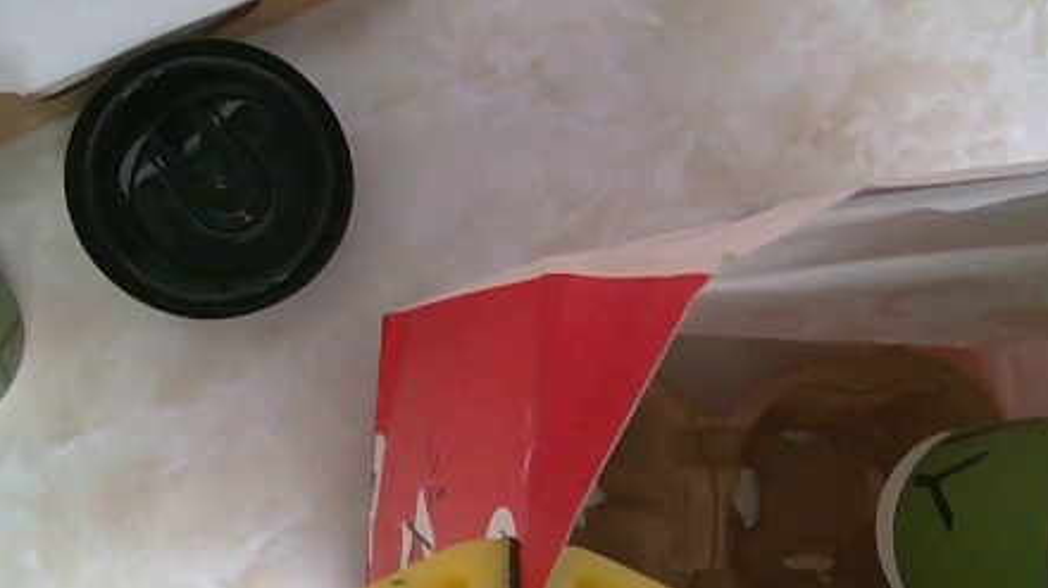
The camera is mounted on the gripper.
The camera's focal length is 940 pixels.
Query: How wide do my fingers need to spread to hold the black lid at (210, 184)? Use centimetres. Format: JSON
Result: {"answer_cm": 8.9}
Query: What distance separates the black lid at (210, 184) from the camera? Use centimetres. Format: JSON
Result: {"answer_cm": 31.5}
